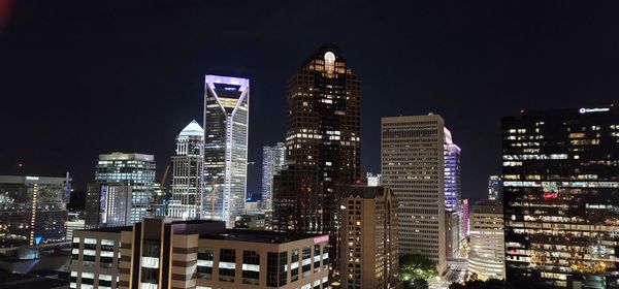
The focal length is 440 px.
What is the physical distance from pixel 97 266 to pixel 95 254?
2.11m

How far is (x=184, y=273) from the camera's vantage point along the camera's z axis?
61.5m

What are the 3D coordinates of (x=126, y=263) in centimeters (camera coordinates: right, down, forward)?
(-2674, 1740, 6456)

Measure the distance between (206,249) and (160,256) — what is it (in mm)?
6500

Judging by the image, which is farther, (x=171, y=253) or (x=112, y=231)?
(x=112, y=231)

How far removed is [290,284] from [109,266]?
3332 centimetres

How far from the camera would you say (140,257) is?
63.8 m

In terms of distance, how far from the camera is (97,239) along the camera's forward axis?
247ft

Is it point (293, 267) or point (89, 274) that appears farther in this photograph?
point (89, 274)

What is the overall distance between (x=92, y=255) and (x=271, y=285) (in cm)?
3619

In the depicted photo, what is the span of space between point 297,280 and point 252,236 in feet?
35.2

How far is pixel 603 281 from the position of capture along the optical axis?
7806 cm

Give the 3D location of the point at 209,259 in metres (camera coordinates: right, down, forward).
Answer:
(-14.11, 16.30, 62.66)

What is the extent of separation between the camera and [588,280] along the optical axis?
3127 inches

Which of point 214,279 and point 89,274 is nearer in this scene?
point 214,279

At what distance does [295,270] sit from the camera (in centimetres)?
6297

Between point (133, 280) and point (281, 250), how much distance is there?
22494 millimetres

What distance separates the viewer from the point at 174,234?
63.4 metres

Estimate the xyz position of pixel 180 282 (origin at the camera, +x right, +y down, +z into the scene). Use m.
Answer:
(-17.95, 19.10, 61.31)

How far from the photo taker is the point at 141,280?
63.5m

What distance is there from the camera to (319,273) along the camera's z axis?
70.8 meters
